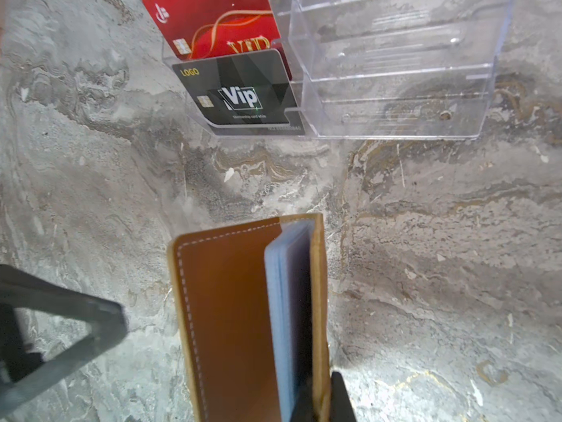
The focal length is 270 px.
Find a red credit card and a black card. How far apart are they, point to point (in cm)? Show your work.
Red credit card: at (205, 29), depth ≈ 16.4 cm
Black card: at (240, 91), depth ≈ 18.0 cm
Gap in the image plane ≈ 3.2 cm
Depth gap = 18.0 - 16.4 = 1.6 cm
Straight-line distance = √(gap in the image plane² + depth gap²) = √(3.2² + 1.6²) = 3.6 cm
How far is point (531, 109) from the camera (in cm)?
14.2
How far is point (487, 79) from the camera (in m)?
0.15
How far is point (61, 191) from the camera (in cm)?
32.0
